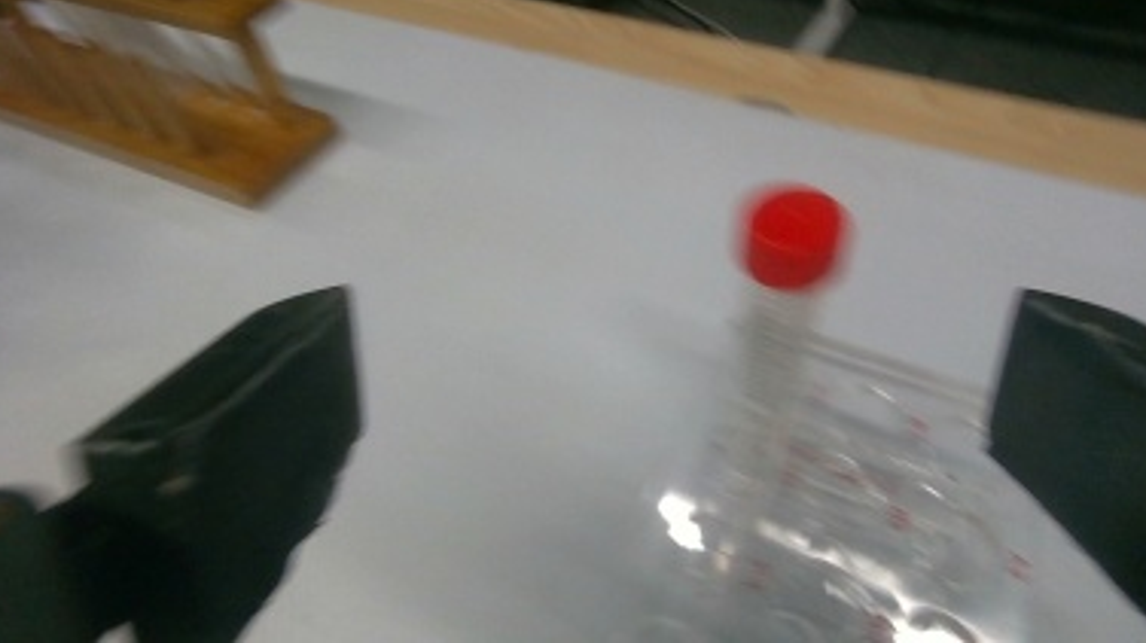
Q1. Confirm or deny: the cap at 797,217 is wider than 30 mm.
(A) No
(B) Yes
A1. (A)

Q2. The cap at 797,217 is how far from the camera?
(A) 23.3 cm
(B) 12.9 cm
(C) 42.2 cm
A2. (B)

